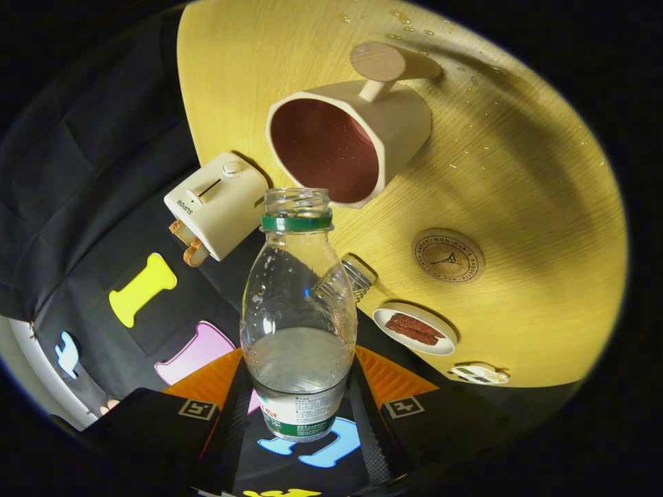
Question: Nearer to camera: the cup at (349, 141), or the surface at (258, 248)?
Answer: the cup at (349, 141)

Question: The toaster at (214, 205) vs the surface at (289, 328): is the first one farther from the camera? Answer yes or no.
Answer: yes

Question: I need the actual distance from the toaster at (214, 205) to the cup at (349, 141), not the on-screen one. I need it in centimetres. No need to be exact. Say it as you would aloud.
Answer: twenty-four centimetres

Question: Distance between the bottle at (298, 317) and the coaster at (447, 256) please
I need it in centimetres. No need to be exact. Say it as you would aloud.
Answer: twenty-four centimetres

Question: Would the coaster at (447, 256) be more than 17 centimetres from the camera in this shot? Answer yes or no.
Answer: yes

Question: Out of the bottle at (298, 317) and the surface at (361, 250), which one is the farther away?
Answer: the surface at (361, 250)

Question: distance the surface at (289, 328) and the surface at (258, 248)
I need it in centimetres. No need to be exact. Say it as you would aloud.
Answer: sixty-one centimetres

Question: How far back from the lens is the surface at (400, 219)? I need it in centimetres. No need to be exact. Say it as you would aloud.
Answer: twenty-seven centimetres

